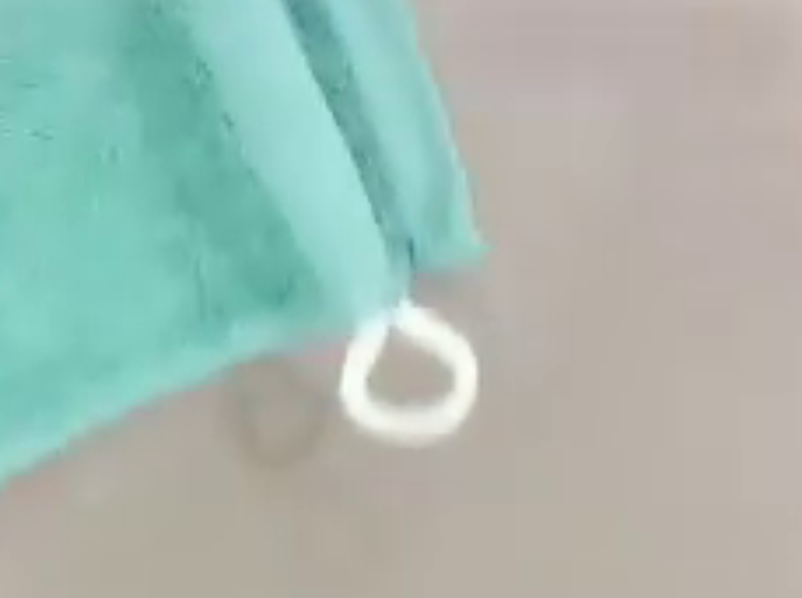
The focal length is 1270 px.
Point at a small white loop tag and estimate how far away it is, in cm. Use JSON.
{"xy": [397, 424], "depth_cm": 30.8}
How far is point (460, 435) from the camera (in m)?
0.314
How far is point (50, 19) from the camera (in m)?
0.260
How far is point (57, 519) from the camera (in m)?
0.293
